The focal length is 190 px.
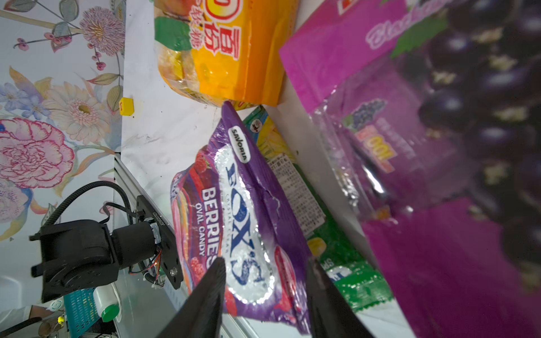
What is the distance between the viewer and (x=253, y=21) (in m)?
0.113

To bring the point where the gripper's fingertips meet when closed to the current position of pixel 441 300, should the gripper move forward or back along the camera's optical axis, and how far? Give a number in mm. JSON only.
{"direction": "back", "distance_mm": 35}

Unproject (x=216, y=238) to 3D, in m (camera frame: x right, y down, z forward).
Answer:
(-0.032, 0.050, 0.129)

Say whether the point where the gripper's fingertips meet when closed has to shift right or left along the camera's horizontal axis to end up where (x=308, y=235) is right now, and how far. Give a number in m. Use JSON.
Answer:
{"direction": "right", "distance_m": 0.033}

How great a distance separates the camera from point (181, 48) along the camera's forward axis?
0.139m

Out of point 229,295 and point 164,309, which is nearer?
point 229,295

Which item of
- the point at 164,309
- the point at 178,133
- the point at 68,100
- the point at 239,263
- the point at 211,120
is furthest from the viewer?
the point at 68,100

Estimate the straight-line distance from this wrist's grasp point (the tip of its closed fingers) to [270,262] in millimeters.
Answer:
14

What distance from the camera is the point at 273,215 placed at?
0.111m

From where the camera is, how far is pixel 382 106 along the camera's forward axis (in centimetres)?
6.9

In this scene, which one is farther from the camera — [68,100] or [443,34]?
[68,100]

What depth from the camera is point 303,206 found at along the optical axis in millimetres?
140

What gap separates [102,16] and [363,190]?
25.02 inches

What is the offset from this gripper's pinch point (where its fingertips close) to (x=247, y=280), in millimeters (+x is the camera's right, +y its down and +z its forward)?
(-8, 16, 17)

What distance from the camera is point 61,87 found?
42.6 centimetres

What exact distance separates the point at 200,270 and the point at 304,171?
10.4cm

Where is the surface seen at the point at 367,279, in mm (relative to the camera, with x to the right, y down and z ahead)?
(69, 74, 125)

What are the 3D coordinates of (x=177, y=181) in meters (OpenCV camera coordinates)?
(-0.073, 0.017, 0.162)

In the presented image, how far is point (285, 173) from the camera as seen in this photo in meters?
0.149

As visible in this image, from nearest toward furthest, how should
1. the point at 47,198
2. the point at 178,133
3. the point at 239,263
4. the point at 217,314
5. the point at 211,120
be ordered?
the point at 217,314, the point at 239,263, the point at 211,120, the point at 178,133, the point at 47,198

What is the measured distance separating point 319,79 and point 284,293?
4.11 inches

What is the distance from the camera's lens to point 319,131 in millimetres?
84

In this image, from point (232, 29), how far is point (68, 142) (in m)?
0.577

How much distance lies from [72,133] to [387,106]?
64.8 cm

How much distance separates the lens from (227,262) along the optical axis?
11.9cm

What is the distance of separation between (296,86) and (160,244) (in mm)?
357

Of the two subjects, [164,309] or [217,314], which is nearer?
[217,314]
